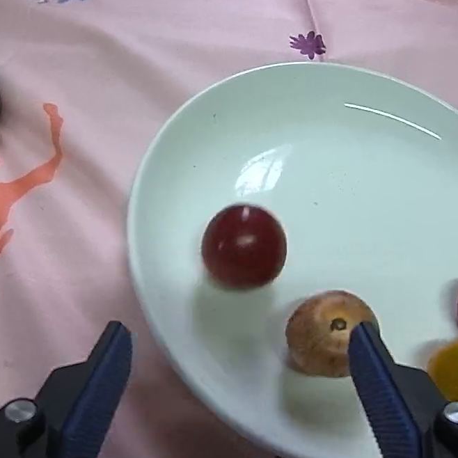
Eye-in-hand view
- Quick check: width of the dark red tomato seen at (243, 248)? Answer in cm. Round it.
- Around 4 centimetres across.
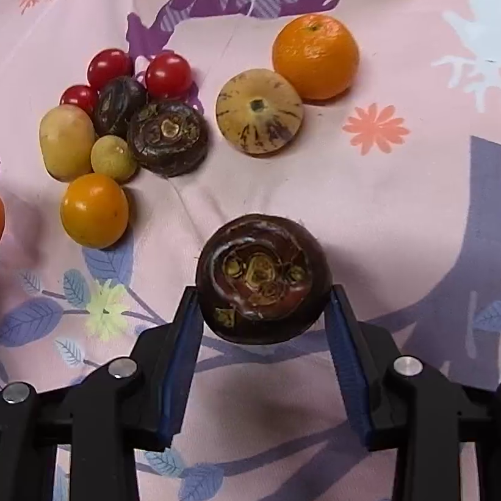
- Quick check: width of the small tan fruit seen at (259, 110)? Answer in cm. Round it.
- Around 4 centimetres across.
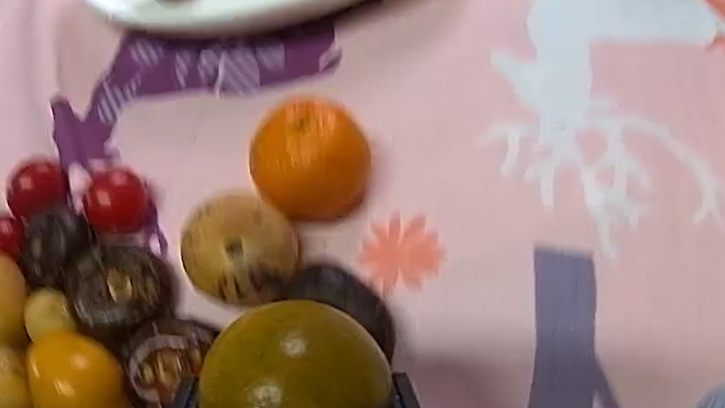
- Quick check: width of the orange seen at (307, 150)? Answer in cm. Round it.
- Around 5 centimetres across.
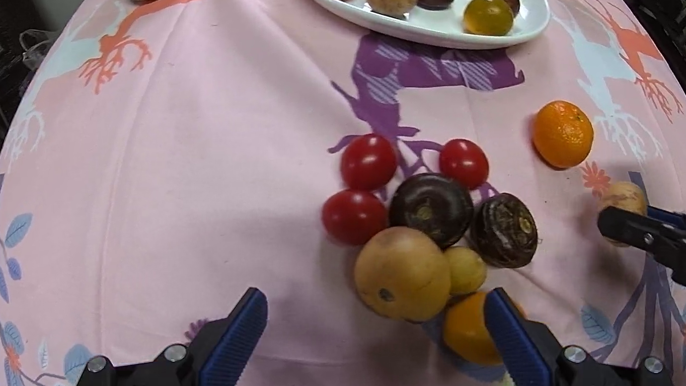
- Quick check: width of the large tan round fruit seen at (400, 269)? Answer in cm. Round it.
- Around 4 centimetres across.
